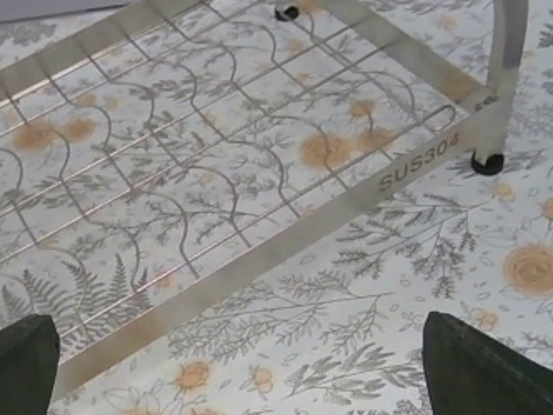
### Please report how much more distance separates the camera from point (390, 94) than from point (405, 365).
about 0.155 m

### Guess how far point (438, 125) is from the lens.
about 0.528 m

### In three-dimensional space, how far apart are point (405, 365) and point (335, 214)?
about 0.103 m

### What's nearer the camera in this picture, point (343, 240) or point (335, 214)?
point (335, 214)

### Depth estimate for point (433, 239), please.
about 0.459 m

